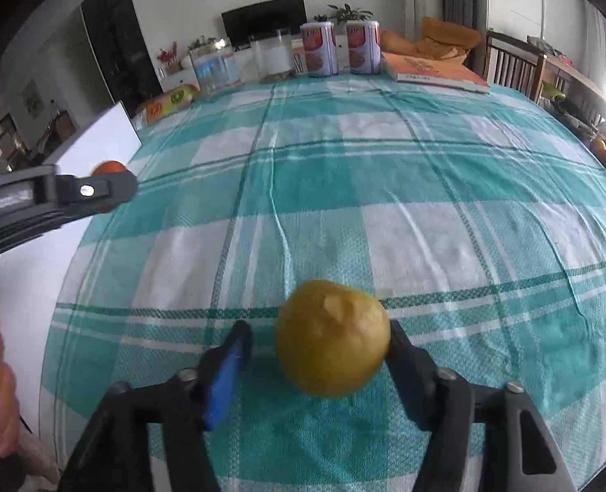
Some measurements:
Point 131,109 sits 233cm from the camera.
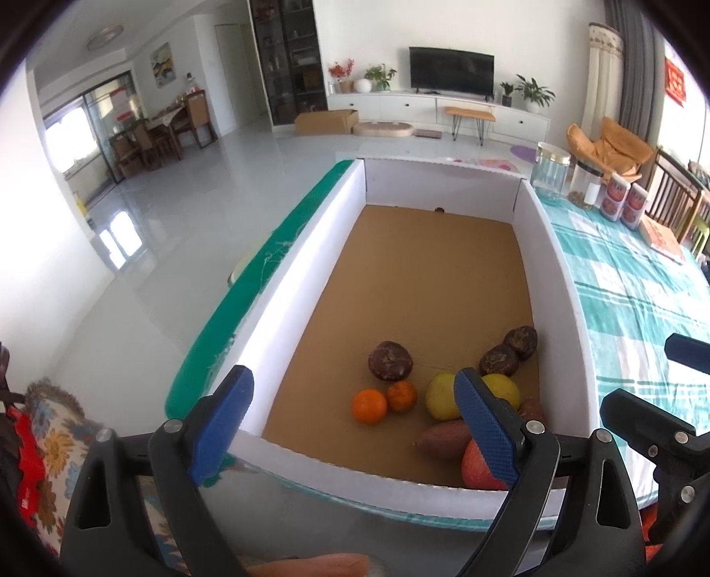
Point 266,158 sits 230cm from the camera.
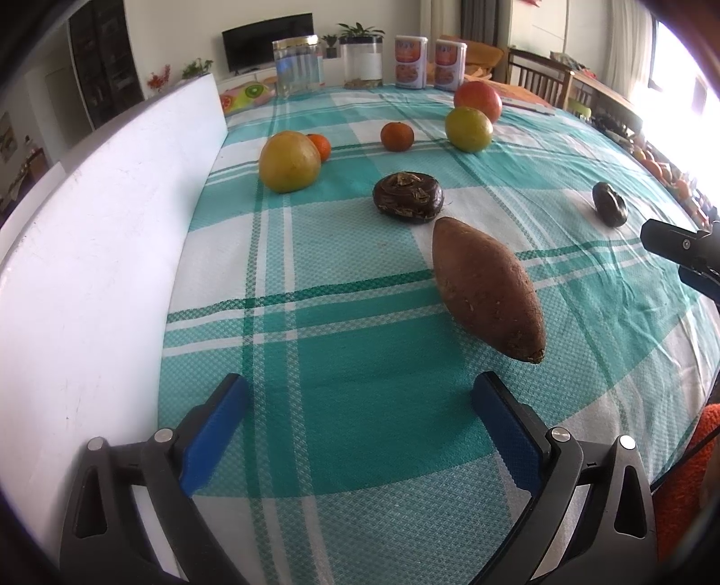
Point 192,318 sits 13cm from the camera.
